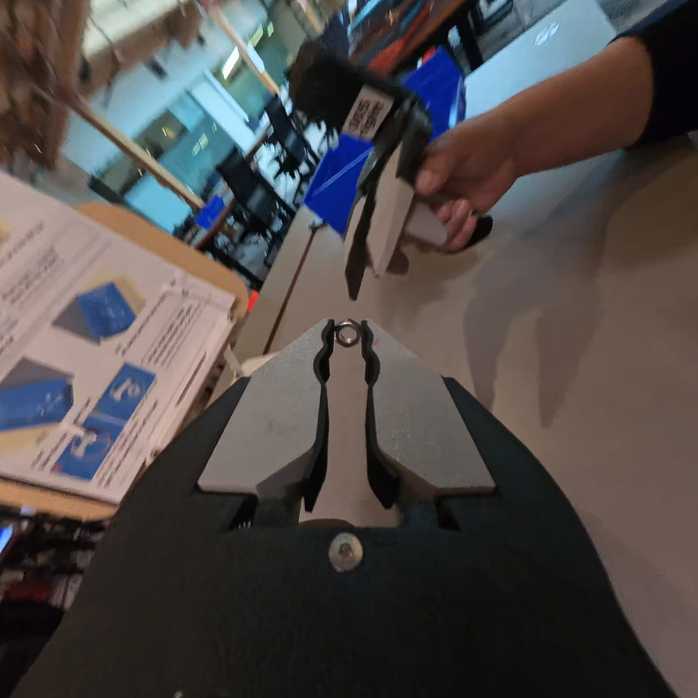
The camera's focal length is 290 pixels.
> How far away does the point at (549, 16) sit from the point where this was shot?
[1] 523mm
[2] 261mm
1
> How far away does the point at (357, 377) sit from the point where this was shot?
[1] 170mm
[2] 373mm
2
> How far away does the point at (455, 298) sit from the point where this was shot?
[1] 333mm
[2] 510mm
1
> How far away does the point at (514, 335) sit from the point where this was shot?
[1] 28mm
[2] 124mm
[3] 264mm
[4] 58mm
3
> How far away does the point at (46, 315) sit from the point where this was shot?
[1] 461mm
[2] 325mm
2
